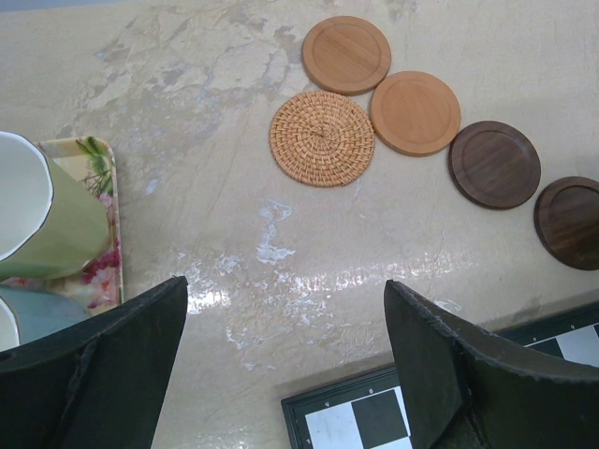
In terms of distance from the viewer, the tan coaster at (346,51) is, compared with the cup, farther.
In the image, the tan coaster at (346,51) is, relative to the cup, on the right.
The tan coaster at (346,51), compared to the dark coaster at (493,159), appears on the left side in the image.
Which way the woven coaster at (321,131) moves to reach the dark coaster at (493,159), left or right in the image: right.
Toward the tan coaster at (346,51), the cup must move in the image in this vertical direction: up.
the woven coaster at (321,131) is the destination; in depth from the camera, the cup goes farther
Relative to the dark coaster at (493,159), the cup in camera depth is closer.
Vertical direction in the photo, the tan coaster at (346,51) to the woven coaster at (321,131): down.
